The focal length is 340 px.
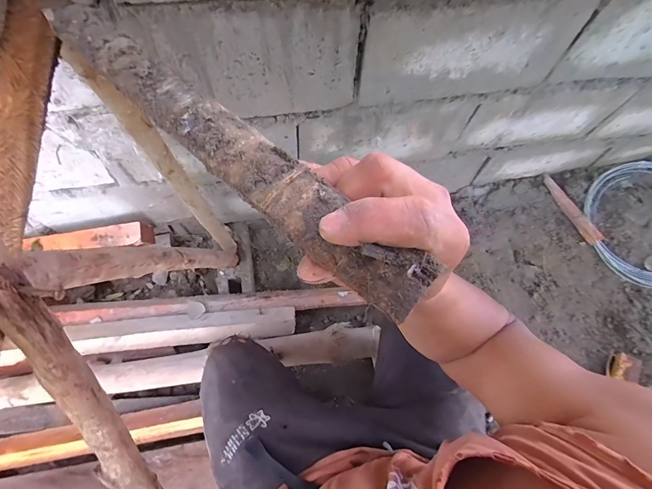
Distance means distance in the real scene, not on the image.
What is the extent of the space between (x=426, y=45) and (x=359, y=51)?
4.41 inches

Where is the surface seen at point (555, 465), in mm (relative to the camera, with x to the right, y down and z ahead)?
(157, 151, 232)

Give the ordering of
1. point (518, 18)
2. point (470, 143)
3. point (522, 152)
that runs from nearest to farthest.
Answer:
point (518, 18) → point (470, 143) → point (522, 152)

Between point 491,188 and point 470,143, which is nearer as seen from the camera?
point 470,143

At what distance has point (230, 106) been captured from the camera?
24.49 inches

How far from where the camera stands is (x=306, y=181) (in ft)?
0.561

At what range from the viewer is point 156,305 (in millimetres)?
882

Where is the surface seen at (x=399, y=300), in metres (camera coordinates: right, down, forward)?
(0.031, 0.023, 0.141)

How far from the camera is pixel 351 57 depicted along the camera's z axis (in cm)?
57.8

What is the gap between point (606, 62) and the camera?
2.245ft

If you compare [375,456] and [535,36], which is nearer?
[375,456]

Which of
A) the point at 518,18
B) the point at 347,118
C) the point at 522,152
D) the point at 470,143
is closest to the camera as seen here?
the point at 518,18

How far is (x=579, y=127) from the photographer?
0.892 m

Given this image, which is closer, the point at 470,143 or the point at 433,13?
the point at 433,13

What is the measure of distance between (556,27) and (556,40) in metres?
0.033

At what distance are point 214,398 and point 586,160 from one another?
1241 mm

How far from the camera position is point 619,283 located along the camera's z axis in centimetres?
97.0

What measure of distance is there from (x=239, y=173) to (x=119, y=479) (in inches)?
13.40

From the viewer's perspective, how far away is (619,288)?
96.4 centimetres

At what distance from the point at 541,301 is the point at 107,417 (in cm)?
105.5

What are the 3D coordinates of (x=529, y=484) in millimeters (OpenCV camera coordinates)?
(140, 165, 233)

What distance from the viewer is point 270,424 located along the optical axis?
0.551 meters

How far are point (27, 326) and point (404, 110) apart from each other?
70.0 cm
